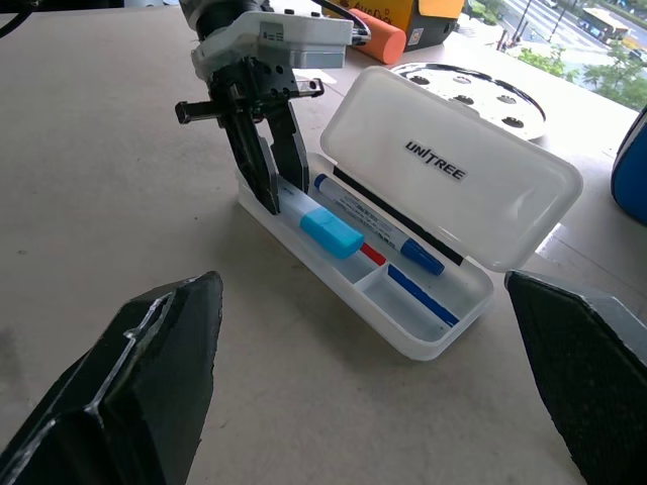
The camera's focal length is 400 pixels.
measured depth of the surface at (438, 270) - 27.4 centimetres
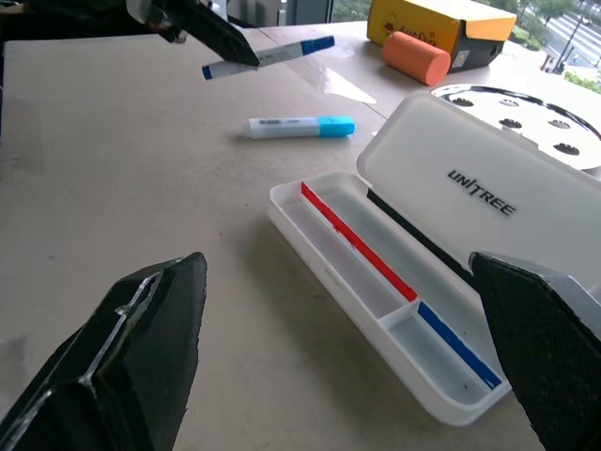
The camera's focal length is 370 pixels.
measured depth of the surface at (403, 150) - 28.8 centimetres
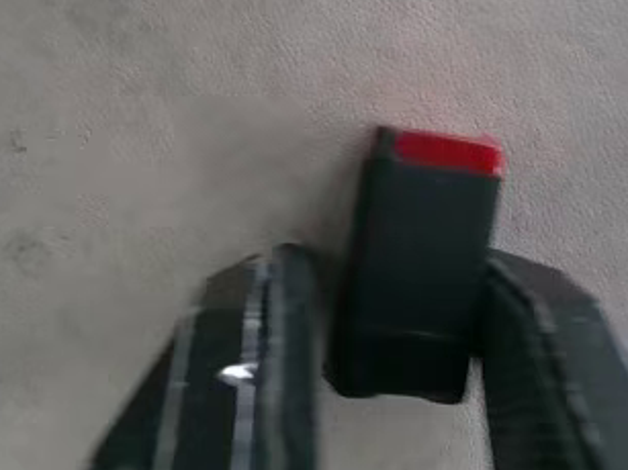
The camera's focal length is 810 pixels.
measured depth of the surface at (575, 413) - 6.6 centimetres
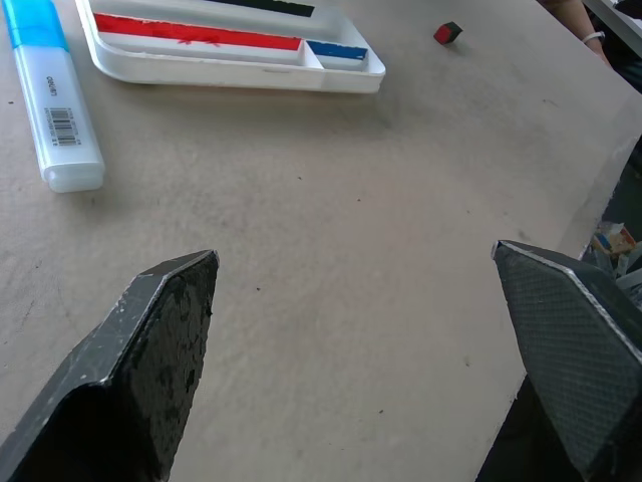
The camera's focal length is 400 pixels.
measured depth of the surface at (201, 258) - 8.9 centimetres
